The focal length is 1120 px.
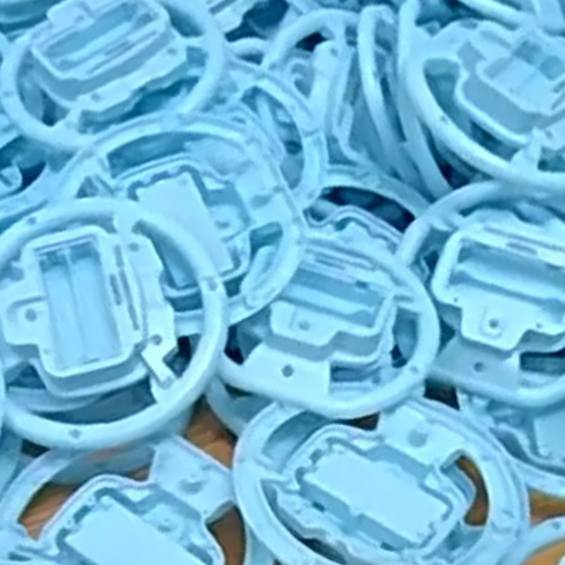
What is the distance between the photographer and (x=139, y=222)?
1.509 ft

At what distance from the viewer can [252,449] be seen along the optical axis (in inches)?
16.79

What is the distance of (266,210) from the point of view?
0.485 metres

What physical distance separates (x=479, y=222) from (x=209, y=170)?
0.122 m

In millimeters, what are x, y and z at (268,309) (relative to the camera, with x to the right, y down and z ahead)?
(-6, 11, 456)

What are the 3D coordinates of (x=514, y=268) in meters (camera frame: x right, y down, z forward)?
(0.101, -0.005, 0.495)

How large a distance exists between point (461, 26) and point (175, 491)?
0.851 feet

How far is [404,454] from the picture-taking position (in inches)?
17.52

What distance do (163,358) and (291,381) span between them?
0.178 ft

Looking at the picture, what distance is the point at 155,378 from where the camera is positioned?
0.424 metres

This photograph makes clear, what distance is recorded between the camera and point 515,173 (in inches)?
19.27

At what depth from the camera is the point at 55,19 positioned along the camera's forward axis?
53.8 cm

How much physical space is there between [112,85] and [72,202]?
0.075m

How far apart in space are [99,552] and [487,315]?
7.65 inches

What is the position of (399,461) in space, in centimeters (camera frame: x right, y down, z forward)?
(4.7, 7.1, 44.2)

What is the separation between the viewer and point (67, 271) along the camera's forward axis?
441mm

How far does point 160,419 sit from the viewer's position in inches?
16.76
